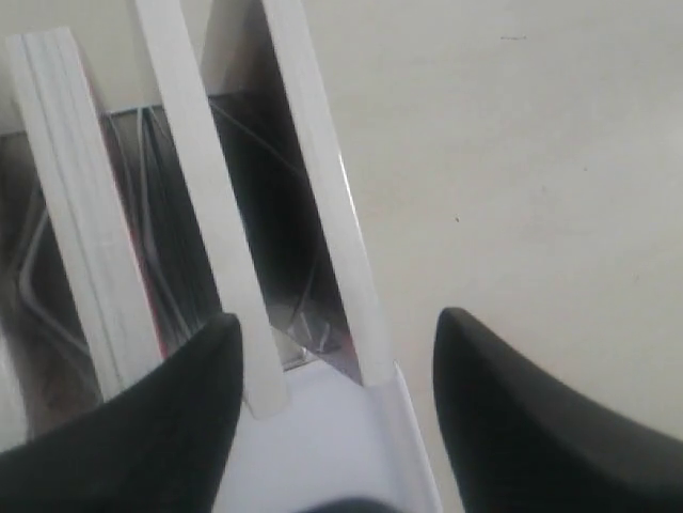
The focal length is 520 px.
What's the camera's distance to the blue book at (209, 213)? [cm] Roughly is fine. approximately 14 centimeters
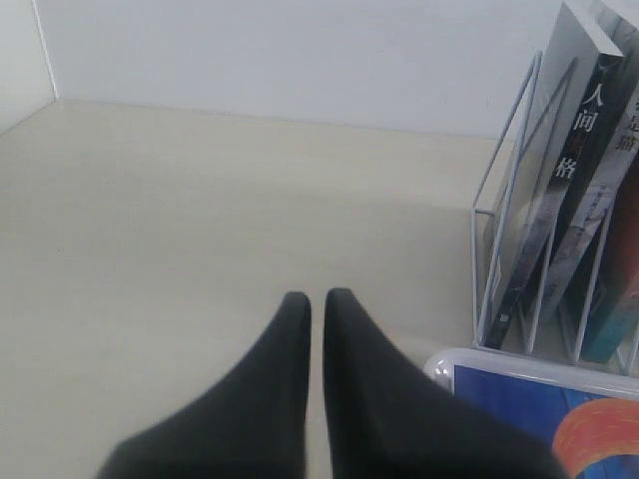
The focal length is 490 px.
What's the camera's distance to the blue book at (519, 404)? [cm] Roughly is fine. approximately 31 centimeters
